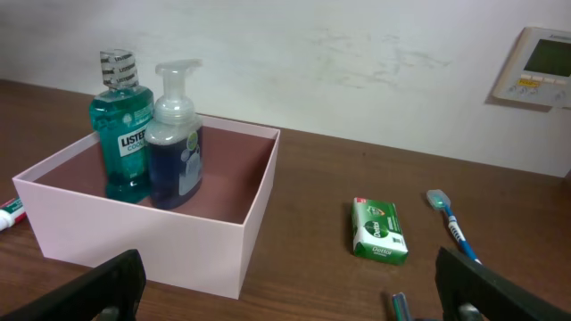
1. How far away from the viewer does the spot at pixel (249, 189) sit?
~412 mm.
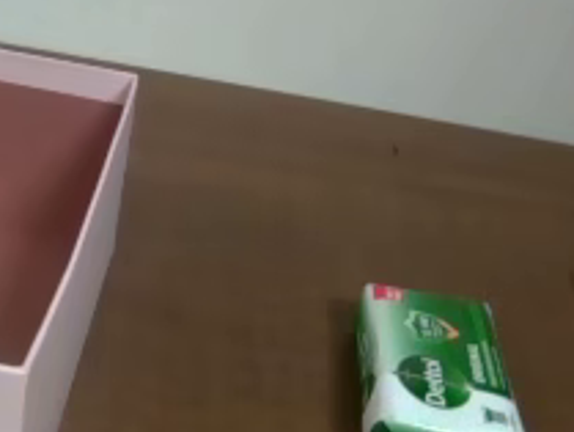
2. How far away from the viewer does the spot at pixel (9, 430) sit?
~219 mm.
